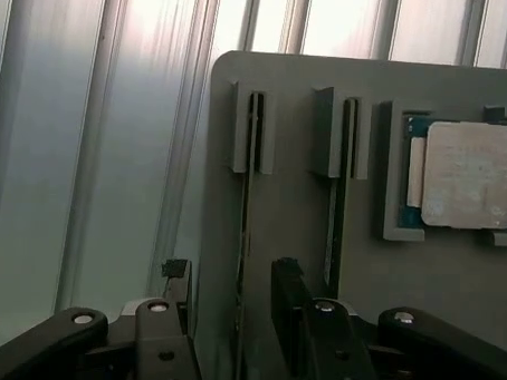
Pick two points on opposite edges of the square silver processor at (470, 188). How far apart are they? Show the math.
Physical size ≈ 4.3 cm
Endpoints: (467, 228), (476, 123)
Apparent size = sqrt((476 - 467)^2 + (228 - 123)^2) = 105 px
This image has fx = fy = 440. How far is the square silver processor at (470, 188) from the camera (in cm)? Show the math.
Depth = focal length * physical size / apparent size = 440 * 4.3 / 105 = 18.0 cm
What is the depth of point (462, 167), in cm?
17.7
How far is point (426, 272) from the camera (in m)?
0.19
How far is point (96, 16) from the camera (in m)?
0.19
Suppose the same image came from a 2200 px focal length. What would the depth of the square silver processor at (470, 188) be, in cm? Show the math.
Depth = focal length * physical size / apparent size = 2200 * 4.3 / 105 = 90.1 cm
